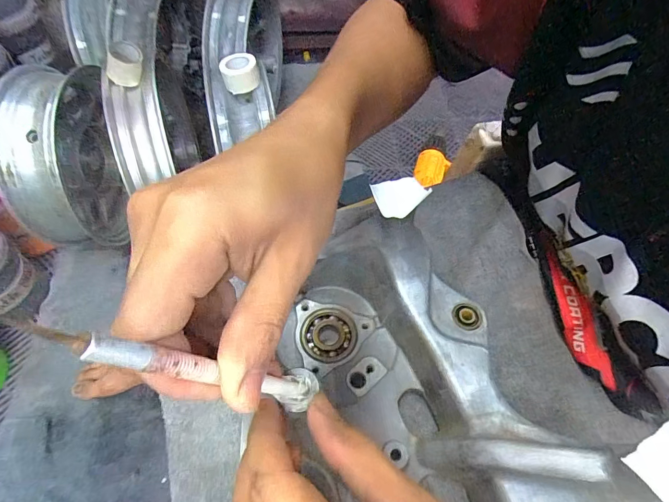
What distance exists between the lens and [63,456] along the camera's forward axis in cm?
63.5

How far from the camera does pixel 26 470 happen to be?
621mm

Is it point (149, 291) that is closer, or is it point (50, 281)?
point (149, 291)

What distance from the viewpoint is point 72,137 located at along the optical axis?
73.0 centimetres

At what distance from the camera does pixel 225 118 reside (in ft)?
2.069

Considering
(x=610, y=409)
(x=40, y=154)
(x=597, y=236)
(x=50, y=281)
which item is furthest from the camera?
(x=50, y=281)

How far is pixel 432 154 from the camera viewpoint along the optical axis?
3.194ft

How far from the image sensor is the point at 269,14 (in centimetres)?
103.3

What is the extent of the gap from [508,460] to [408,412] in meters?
0.092

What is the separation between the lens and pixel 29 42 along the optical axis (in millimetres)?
816

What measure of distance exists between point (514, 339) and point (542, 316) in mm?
33

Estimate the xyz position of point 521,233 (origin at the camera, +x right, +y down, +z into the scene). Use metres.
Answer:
(0.175, -0.016, 0.354)

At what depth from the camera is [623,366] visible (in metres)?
0.282

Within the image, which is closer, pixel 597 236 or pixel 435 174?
pixel 597 236

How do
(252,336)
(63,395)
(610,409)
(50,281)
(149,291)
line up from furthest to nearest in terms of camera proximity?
(50,281) → (63,395) → (610,409) → (252,336) → (149,291)

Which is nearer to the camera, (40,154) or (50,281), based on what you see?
(40,154)

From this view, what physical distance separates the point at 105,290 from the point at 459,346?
31.26 inches

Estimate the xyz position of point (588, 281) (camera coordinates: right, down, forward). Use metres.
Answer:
(0.191, 0.023, 0.284)

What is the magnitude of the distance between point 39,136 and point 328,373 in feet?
2.103

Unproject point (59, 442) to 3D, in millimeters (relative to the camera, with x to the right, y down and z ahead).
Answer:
(-471, 328, 646)

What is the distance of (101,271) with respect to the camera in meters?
0.824

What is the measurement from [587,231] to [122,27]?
0.917 meters

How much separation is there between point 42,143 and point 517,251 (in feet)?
2.377
